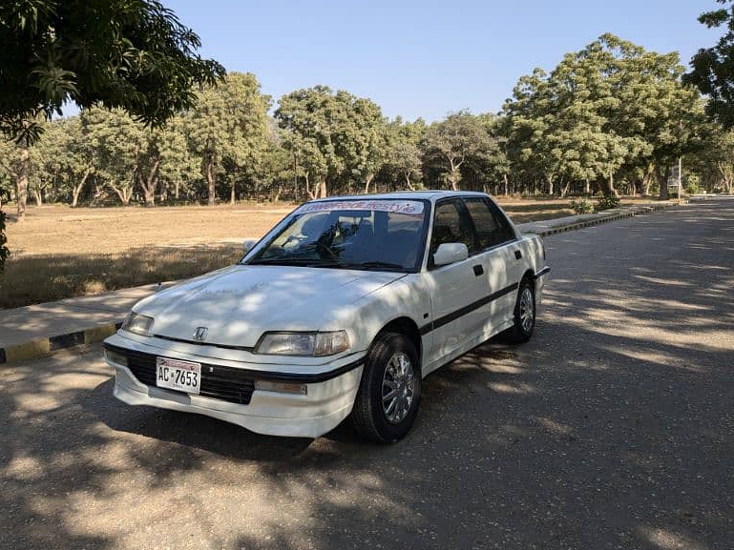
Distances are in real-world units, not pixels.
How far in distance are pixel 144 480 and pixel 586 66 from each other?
39301 millimetres

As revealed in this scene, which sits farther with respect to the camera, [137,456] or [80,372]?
[80,372]

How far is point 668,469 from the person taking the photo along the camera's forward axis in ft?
11.1

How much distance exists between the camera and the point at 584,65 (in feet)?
121

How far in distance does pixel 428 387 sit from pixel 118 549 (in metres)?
2.67

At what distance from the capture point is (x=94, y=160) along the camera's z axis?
201 ft

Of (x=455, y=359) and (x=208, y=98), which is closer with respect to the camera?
(x=455, y=359)

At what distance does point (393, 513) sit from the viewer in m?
2.98

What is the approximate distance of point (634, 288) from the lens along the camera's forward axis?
366 inches

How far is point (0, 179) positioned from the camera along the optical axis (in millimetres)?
53487

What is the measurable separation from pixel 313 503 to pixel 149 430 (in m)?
1.54

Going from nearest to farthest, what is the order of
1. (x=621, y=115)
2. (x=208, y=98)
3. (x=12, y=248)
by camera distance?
(x=12, y=248) → (x=621, y=115) → (x=208, y=98)

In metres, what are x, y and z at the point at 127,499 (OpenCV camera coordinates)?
(-1.26, 1.18, 3.16)

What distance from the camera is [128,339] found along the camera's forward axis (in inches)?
147

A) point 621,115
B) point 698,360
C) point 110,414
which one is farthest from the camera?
point 621,115

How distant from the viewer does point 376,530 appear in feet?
9.31

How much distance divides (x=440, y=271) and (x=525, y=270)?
6.22 feet

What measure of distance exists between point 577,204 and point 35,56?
31765 mm

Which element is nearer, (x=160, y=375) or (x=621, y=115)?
(x=160, y=375)

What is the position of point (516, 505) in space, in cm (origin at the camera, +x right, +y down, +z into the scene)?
(76, 117, 304)

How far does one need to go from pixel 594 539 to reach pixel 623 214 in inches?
1230

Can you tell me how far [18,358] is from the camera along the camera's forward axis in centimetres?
616

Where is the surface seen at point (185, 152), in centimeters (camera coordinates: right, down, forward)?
(-1790, -1216, 5918)
